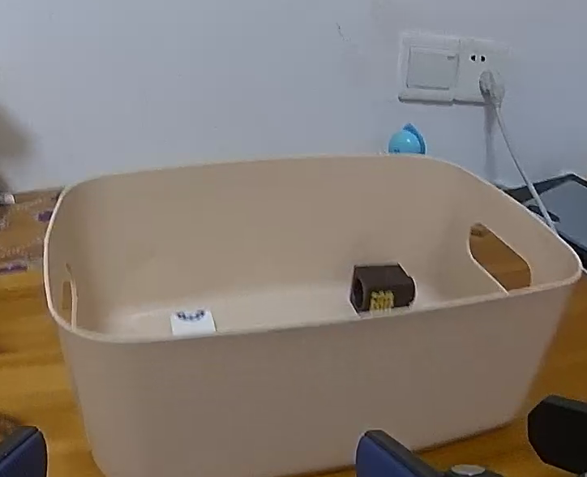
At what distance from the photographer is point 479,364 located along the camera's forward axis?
309 millimetres

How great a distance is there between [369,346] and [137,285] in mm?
229

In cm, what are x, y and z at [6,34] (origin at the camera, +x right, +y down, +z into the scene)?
(-31.0, -23.5, 59.4)

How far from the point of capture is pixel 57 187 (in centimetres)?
69.1

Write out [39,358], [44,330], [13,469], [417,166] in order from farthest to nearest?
[417,166] → [44,330] → [39,358] → [13,469]

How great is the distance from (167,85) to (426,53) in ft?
1.126

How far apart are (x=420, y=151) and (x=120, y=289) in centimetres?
43.6

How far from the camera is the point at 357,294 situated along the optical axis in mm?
484

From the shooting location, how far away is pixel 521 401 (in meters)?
0.352

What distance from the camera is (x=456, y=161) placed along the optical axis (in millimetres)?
864

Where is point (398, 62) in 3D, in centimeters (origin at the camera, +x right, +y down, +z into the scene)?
(14.2, -23.1, 76.7)

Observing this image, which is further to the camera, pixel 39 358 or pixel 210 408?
pixel 39 358

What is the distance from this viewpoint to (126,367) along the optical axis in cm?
24.3

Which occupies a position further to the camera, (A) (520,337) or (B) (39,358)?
(B) (39,358)

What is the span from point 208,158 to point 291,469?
497 mm

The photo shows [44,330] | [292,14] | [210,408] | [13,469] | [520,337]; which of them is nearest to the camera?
[13,469]

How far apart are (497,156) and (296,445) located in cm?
70.3

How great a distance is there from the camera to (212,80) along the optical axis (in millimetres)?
700

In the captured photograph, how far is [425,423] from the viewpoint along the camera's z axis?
322mm

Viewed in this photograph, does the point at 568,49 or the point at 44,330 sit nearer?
the point at 44,330

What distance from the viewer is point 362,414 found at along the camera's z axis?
0.980 ft

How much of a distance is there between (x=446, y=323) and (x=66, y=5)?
0.544 metres

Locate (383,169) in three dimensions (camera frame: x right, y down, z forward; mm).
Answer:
(72, -55, 472)
